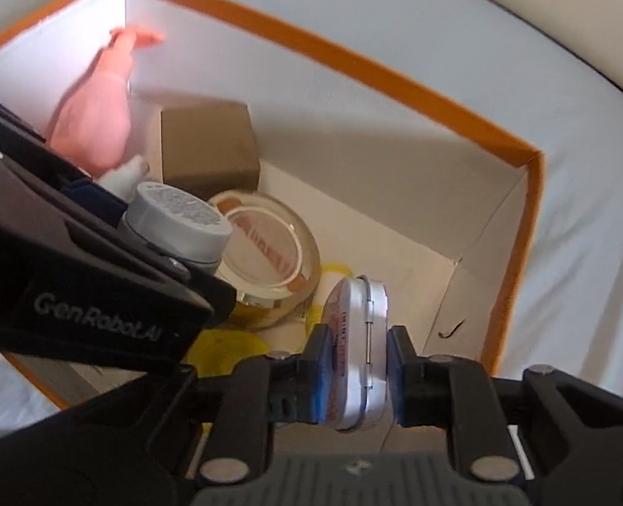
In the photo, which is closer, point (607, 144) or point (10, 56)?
point (10, 56)

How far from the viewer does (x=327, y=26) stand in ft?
1.453

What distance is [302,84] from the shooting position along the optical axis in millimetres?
259

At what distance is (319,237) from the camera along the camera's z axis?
0.302 metres

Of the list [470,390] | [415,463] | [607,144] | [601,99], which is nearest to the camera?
[415,463]

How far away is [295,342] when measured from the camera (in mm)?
260

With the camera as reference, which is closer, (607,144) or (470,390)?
(470,390)

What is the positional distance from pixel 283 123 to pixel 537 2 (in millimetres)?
507

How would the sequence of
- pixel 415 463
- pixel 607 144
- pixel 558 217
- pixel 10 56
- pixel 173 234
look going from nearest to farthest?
pixel 415 463, pixel 173 234, pixel 10 56, pixel 558 217, pixel 607 144

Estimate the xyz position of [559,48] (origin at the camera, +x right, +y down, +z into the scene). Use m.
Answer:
(0.359, -0.300, 0.557)

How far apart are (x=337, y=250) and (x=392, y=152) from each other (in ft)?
0.242

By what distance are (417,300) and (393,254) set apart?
1.41 inches

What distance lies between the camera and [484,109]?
42.3 cm

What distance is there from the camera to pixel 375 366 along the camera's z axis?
0.427 ft

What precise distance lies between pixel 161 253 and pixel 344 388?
7.3cm

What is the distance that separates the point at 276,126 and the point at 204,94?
6.0 cm

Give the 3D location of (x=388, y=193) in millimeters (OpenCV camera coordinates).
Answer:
(49, -38, 291)

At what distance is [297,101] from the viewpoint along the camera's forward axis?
271mm

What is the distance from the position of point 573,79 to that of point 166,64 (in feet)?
1.699

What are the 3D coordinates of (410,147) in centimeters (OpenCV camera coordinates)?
(5.6, -6.1, 25.6)

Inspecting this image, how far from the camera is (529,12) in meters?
0.557

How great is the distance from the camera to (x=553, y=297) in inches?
12.32
